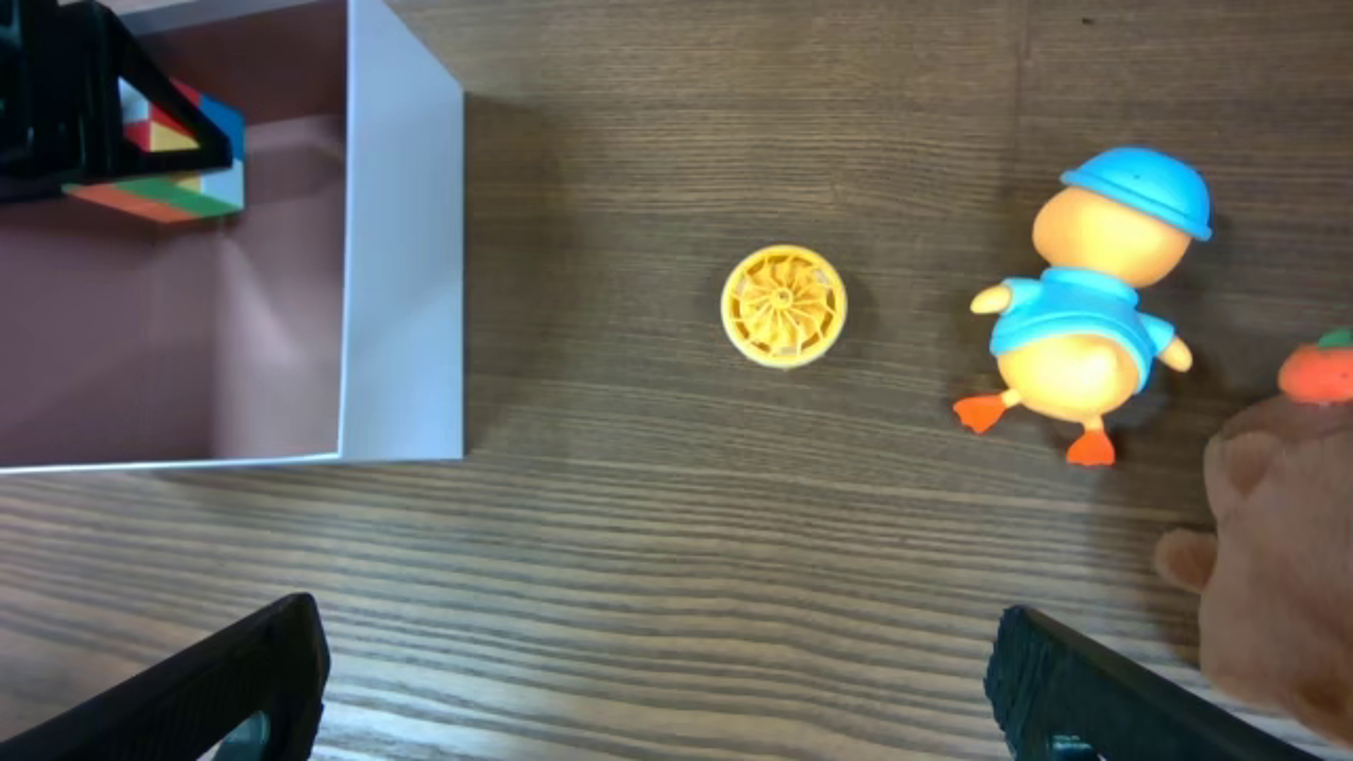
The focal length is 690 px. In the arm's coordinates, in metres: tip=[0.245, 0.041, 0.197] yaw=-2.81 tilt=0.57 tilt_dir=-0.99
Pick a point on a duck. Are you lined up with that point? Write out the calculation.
Duck: at (1079, 347)
Going straight down, the gripper lands at: (749, 515)
Error right in the image ≈ 0.120 m
Error up in the image ≈ 0.063 m
Image right, in the arm's axes = (cos(yaw), sin(yaw)) = (cos(-2.81), sin(-2.81)) = (-0.946, -0.326)
Image up, in the arm's axes = (-sin(yaw), cos(yaw)) = (0.326, -0.946)
Move = error right × image right + error up × image up = 0.120 × (-0.946, -0.326) + 0.063 × (0.326, -0.946) = (-0.093, -0.099) m
New position = tip + move = (0.245, 0.041) + (-0.093, -0.099) = (0.152, -0.058) m
Length of the move = √((-0.093)² + (-0.099)²) = 0.136 m
Lined up (within 0.02 m)? 0.136 ≥ 0.02, so no
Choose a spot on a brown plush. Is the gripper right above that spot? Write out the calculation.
Brown plush: at (1265, 569)
Going straight down, the gripper lands at: (749, 515)
Error right in the image ≈ 0.173 m
Error up in the image ≈ -0.012 m
Image right, in the arm's axes = (cos(yaw), sin(yaw)) = (cos(-2.81), sin(-2.81)) = (-0.946, -0.326)
Image up, in the arm's axes = (-sin(yaw), cos(yaw)) = (0.326, -0.946)
Move = error right × image right + error up × image up = 0.173 × (-0.946, -0.326) + (-0.012) × (0.326, -0.946) = (-0.168, -0.045) m
New position = tip + move = (0.245, 0.041) + (-0.168, -0.045) = (0.077, -0.004) m
Length of the move = √((-0.168)² + (-0.045)²) = 0.174 m
Lined up (within 0.02 m)? 0.174 ≥ 0.02, so no
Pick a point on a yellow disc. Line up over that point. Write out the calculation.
Yellow disc: at (783, 305)
Going straight down, the gripper lands at: (749, 515)
Error right in the image ≈ 0.016 m
Error up in the image ≈ 0.087 m
Image right, in the arm's axes = (cos(yaw), sin(yaw)) = (cos(-2.81), sin(-2.81)) = (-0.946, -0.326)
Image up, in the arm's axes = (-sin(yaw), cos(yaw)) = (0.326, -0.946)
Move = error right × image right + error up × image up = 0.016 × (-0.946, -0.326) + 0.087 × (0.326, -0.946) = (0.013, -0.088) m
New position = tip + move = (0.245, 0.041) + (0.013, -0.088) = (0.258, -0.047) m
Length of the move = √(0.013² + (-0.088)²) = 0.089 m
Lined up to begin with (within 0.02 m)? 0.089 ≥ 0.02, so no
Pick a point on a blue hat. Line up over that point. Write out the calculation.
Blue hat: at (1148, 180)
Going straight down, the gripper lands at: (749, 515)
Error right in the image ≈ 0.146 m
Error up in the image ≈ 0.122 m
Image right, in the arm's axes = (cos(yaw), sin(yaw)) = (cos(-2.81), sin(-2.81)) = (-0.946, -0.326)
Image up, in the arm's axes = (-sin(yaw), cos(yaw)) = (0.326, -0.946)
Move = error right × image right + error up × image up = 0.146 × (-0.946, -0.326) + 0.122 × (0.326, -0.946) = (-0.098, -0.163) m
New position = tip + move = (0.245, 0.041) + (-0.098, -0.163) = (0.147, -0.122) m
Length of the move = √((-0.098)² + (-0.163)²) = 0.190 m
Lined up to begin with (within 0.02 m)? 0.190 ≥ 0.02, so no
